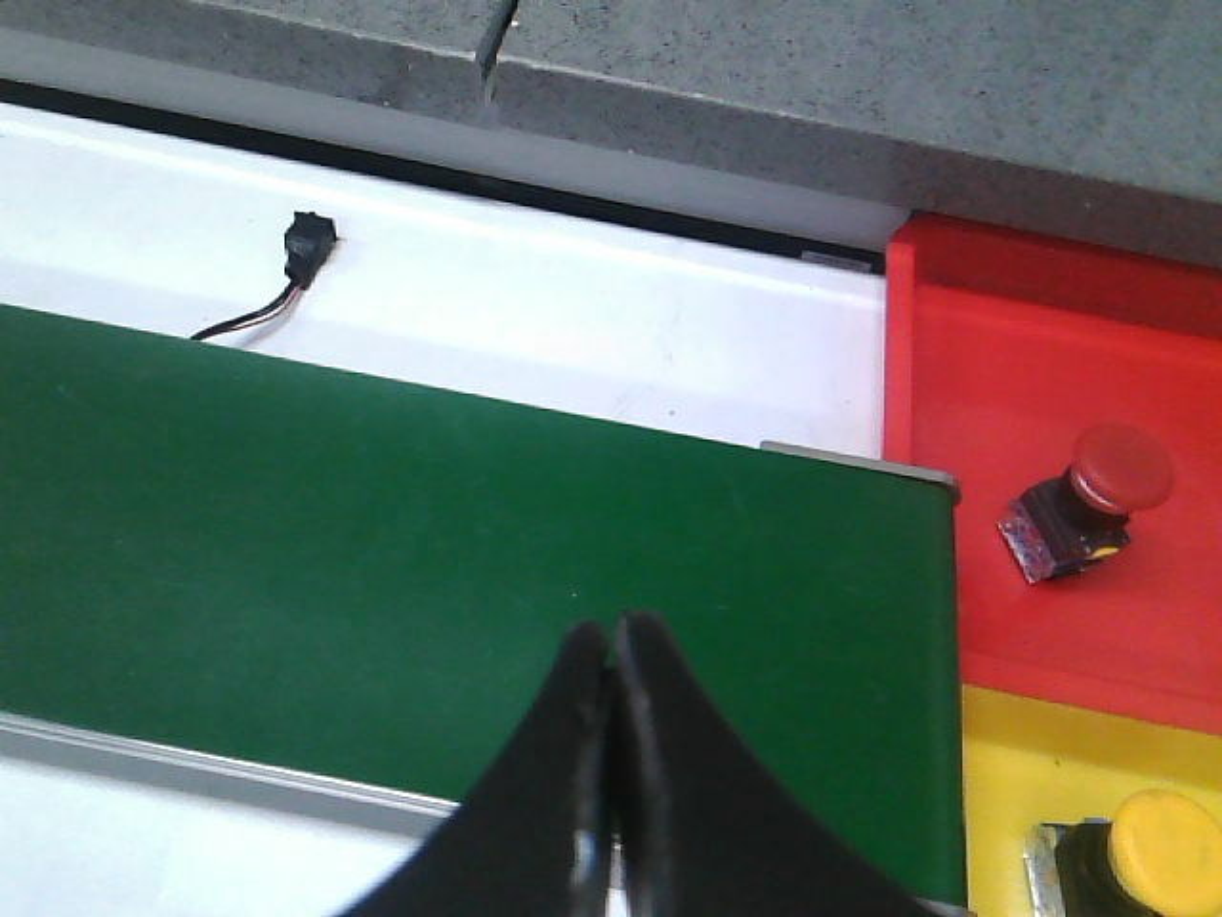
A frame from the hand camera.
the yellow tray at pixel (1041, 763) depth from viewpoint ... 377 millimetres
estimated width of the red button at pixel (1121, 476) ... 38 millimetres
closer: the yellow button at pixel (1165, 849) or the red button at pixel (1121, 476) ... the yellow button
